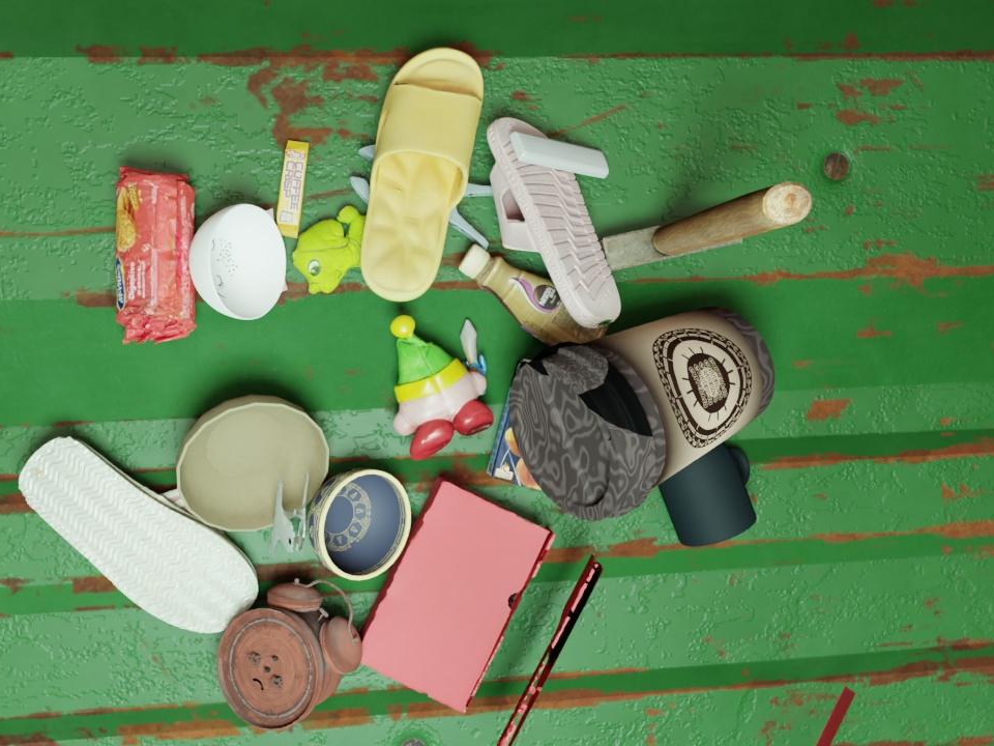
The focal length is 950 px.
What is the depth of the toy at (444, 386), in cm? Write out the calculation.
Edges: (414, 319), (414, 459)
Physical span ≈ 14.5 cm
Span in pixels = 459 - 319 = 140 px
Depth = focal length · physical span / span in pixels = 950 · 14.5 / 140 = 98.4 cm
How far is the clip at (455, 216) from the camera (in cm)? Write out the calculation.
Edges: (350, 185), (485, 237)
Physical span ≈ 15.2 cm
Span in pixels = √((485 - 350)² + (237 - 185)²) = 145 px
Depth = focal length · physical span / span in pixels = 950 · 15.2 / 145 = 99.6 cm
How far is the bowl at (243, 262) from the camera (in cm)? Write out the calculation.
Edges: (239, 203), (239, 319)
Physical span ≈ 11.6 cm
Span in pixels = 319 - 203 = 116 px
Depth = focal length · physical span / span in pixels = 950 · 11.6 / 116 = 95.0 cm
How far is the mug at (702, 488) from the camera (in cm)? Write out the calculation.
Edges: (663, 501), (750, 468)
Physical span ≈ 10.0 cm
Span in pixels = √((750 - 663)² + (501 - 468)²) = 93 px
Depth = focal length · physical span / span in pixels = 950 · 10.0 / 93 = 102.2 cm
